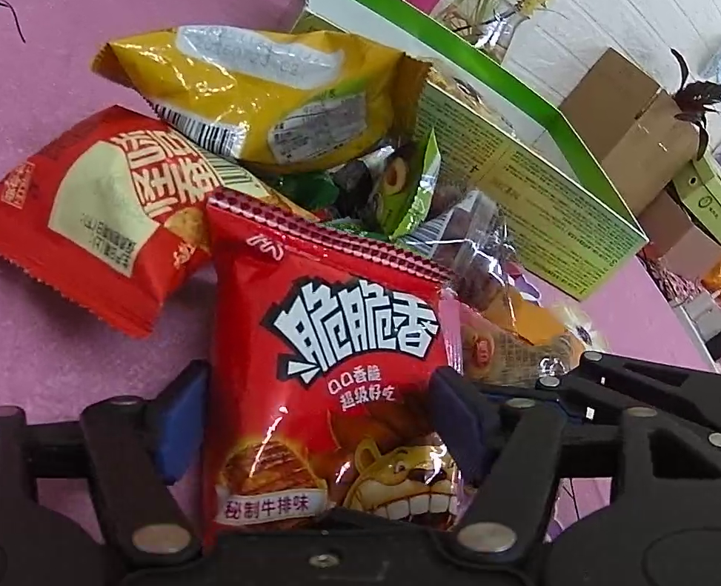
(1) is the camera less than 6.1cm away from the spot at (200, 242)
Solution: No.
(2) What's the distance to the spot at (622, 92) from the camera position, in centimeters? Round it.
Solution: Around 86cm.
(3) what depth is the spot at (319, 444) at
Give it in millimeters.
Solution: Around 134mm.
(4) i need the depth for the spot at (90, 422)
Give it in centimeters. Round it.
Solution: Around 9cm.
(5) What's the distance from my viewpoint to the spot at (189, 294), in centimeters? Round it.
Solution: Around 19cm.
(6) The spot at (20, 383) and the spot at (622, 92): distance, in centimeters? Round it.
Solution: Around 99cm.
